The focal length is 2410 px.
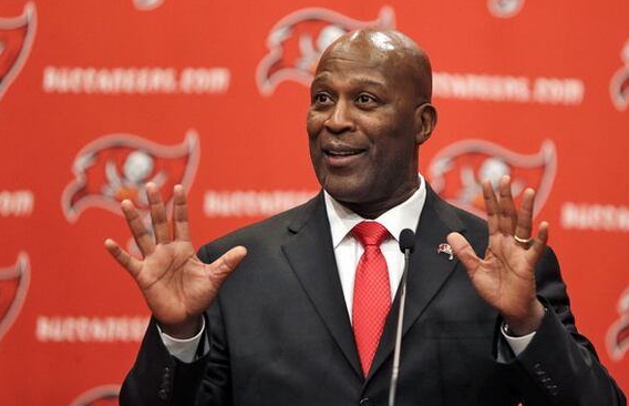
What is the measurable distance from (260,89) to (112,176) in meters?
0.58

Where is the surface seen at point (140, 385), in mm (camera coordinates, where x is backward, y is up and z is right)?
(-5250, -396, -379)

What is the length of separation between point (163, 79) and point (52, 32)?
395 mm

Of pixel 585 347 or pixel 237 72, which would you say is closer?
pixel 585 347

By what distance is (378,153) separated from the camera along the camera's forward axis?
5.93 m

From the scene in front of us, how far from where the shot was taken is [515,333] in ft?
17.0

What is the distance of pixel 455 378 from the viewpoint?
218 inches

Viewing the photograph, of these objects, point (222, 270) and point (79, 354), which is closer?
point (222, 270)

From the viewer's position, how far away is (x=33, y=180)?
7.95 metres

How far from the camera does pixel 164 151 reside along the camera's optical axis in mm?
7956

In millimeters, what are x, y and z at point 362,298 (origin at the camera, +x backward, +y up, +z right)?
(-5668, -225, 113)

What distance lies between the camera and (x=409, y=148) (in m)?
6.09

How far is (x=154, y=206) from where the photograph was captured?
5.27 metres

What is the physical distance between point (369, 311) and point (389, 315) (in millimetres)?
93

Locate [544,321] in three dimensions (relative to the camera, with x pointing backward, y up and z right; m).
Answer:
(-5.12, -0.25, 0.49)

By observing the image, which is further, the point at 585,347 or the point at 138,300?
the point at 138,300

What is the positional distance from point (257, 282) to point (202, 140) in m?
2.17

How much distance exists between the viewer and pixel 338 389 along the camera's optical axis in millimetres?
5477

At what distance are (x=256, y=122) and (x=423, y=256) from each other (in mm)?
2295

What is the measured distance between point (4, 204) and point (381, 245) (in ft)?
7.81

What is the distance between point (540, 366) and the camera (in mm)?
5106
